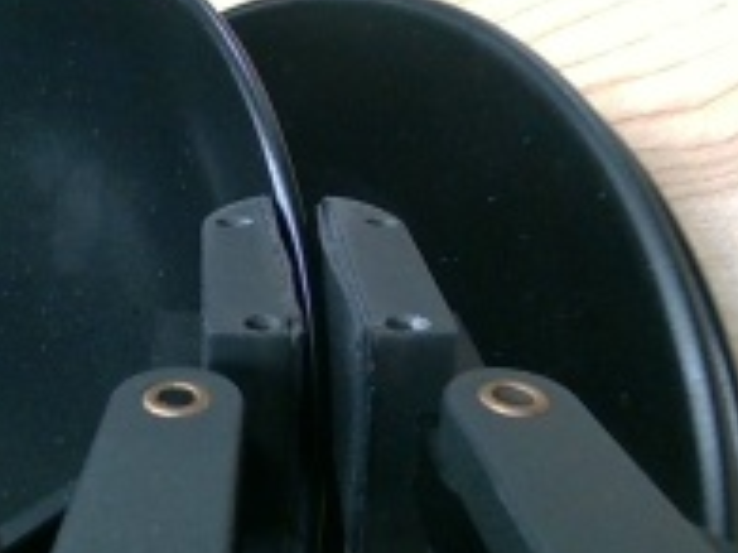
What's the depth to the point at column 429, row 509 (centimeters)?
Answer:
roughly 7.8 centimeters
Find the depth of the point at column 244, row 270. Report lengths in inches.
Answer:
roughly 3.4 inches
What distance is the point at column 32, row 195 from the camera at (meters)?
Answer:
roughly 0.174 meters
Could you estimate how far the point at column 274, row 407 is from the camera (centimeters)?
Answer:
roughly 7.8 centimeters
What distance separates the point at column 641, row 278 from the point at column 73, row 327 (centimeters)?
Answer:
roughly 10.5 centimeters
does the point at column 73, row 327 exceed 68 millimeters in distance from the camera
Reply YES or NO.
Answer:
YES
